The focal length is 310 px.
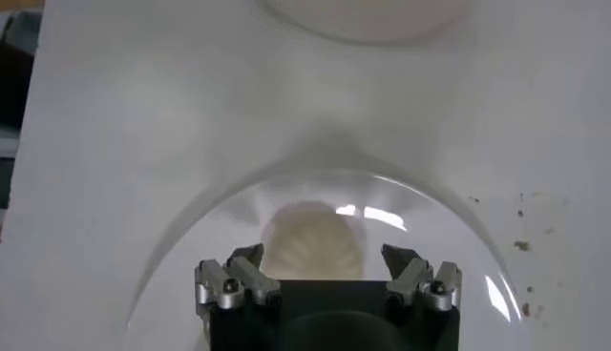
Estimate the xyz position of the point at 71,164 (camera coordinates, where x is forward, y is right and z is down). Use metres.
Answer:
(0.256, -0.197, -0.010)

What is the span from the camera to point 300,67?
28.5 cm

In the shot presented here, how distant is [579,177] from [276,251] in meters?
0.288

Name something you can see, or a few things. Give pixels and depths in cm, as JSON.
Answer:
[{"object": "plate", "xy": [191, 238], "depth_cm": 23.8}]

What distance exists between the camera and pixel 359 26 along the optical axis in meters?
0.295

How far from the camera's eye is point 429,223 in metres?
0.262

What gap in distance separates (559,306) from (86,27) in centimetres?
48.5

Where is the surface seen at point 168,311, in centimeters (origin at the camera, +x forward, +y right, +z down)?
(23.3, -10.5, 10.1)

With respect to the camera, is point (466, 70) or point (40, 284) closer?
point (40, 284)

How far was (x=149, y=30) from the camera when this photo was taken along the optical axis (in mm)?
279

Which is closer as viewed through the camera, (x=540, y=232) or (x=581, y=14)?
(x=540, y=232)

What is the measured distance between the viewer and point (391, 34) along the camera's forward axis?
0.296 metres

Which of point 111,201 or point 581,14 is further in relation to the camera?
point 581,14

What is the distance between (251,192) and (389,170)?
121 mm

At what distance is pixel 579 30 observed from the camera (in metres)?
0.314

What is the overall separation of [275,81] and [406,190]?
149mm

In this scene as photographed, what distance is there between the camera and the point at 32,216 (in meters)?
0.248

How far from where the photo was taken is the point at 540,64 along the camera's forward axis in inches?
12.01
